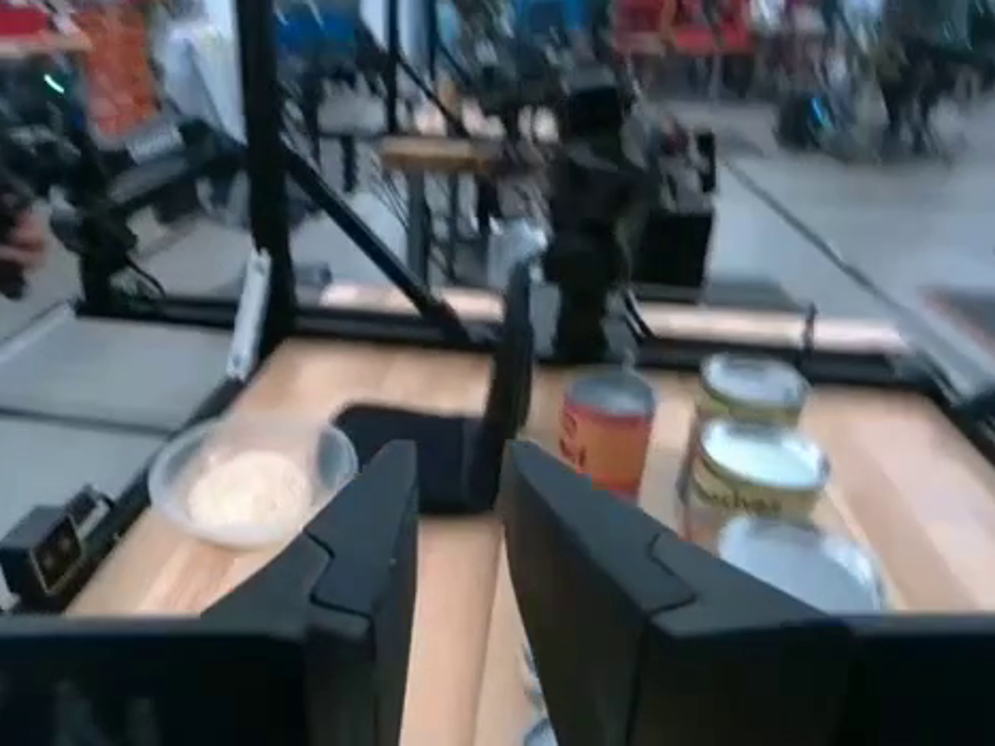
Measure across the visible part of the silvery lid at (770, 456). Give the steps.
Actual size ≈ 6.6 cm
Endpoints: (702, 448), (827, 463)
Apparent size = √((827 - 702)² + (463 - 448)²) = 126 px
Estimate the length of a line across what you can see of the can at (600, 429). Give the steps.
Actual size ≈ 5.8 cm
Endpoints: (562, 423), (648, 437)
Apparent size = √((648 - 562)² + (437 - 423)²) = 87 px
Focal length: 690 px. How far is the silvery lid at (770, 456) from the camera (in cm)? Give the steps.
Depth = focal length × actual size / apparent size = 690 × 6.6 / 126 = 36.1 cm
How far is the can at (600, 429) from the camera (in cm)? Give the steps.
Depth = focal length × actual size / apparent size = 690 × 5.8 / 87 = 46.0 cm
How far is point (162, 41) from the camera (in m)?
2.613
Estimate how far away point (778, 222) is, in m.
4.335
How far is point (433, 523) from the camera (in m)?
0.549
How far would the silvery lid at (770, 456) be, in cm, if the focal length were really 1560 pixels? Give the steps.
Depth = focal length × actual size / apparent size = 1560 × 6.6 / 126 = 81.7 cm
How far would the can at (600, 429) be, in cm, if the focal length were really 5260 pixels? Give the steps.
Depth = focal length × actual size / apparent size = 5260 × 5.8 / 87 = 350.7 cm
